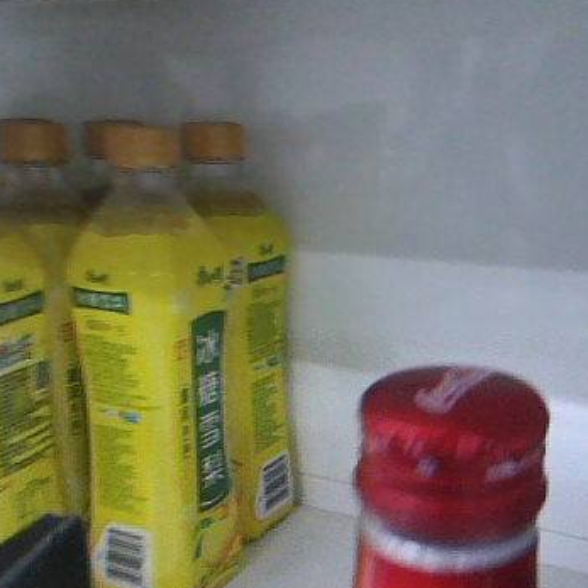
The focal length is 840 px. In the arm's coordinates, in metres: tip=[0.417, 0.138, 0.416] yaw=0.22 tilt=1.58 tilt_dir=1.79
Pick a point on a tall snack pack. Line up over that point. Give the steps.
Tall snack pack: at (146, 261)
Spot straight below the gripper: (389, 580)
Gap right in the picture ≈ -0.099 m
Gap up in the picture ≈ 0.249 m
Picture right, in the arm's axes = (cos(yaw), sin(yaw)) = (cos(0.22), sin(0.22)) = (0.976, 0.218)
Picture up, in the arm's axes = (-sin(yaw), cos(yaw)) = (-0.218, 0.976)
Move = gap right × picture right + gap up × picture up = -0.099 × (0.976, 0.218) + 0.249 × (-0.218, 0.976) = (-0.151, 0.221) m
Goal = tip + move = (0.417, 0.138) + (-0.151, 0.221) = (0.266, 0.359) m
Length of the move = √((-0.151)² + 0.221²) = 0.268 m
Lined up before the move (within 0.02 m)? 0.268 ≥ 0.02, so no
